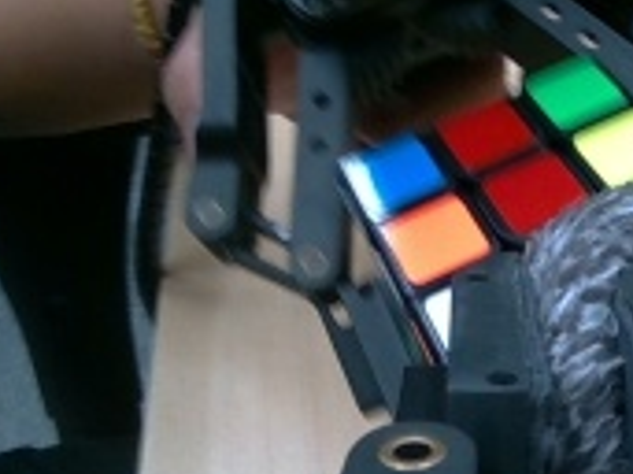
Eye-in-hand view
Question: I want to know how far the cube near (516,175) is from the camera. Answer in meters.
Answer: 0.147 m.

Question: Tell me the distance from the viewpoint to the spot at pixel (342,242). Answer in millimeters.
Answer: 154 mm.

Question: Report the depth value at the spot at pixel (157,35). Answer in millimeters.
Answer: 303 mm.

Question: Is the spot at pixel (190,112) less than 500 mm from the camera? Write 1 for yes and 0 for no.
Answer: 1

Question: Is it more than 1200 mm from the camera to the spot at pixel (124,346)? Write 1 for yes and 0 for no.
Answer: 0

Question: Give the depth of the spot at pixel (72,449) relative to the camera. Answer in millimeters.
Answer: 411 mm.

